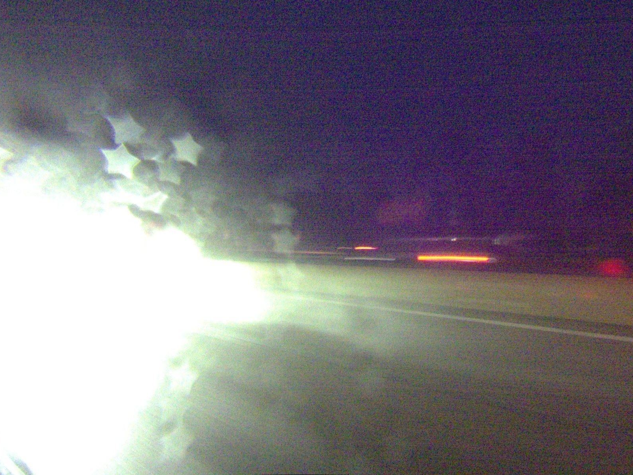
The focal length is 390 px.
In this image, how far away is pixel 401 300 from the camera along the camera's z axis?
31.6ft

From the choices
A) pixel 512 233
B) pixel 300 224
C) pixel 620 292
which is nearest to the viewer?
pixel 620 292

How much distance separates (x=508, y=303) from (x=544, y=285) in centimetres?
73

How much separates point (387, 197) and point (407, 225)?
0.97 metres

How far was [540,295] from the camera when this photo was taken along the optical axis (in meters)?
7.83

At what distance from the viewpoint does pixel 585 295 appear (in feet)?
24.2

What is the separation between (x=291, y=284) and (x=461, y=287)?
525cm

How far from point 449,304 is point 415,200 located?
3.51 metres

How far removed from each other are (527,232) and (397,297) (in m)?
20.4

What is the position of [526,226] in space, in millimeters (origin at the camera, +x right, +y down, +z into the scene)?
(13700, -695, 26152)

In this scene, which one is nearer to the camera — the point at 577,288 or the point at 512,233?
the point at 577,288

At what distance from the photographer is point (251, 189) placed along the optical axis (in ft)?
7.65

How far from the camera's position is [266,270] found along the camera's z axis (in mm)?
13191

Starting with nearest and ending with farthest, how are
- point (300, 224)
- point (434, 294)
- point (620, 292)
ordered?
point (620, 292), point (434, 294), point (300, 224)

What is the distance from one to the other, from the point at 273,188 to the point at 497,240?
1588 cm

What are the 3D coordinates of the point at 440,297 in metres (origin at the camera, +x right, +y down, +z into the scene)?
(2.82, 1.34, 9.08)

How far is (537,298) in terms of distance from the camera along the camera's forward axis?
25.8 feet

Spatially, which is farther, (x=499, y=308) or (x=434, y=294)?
(x=434, y=294)

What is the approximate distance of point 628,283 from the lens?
695cm

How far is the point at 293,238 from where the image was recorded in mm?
71303

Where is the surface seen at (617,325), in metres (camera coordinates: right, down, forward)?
(5.10, 1.45, 6.84)

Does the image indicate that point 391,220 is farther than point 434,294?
Yes

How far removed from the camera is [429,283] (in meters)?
9.35
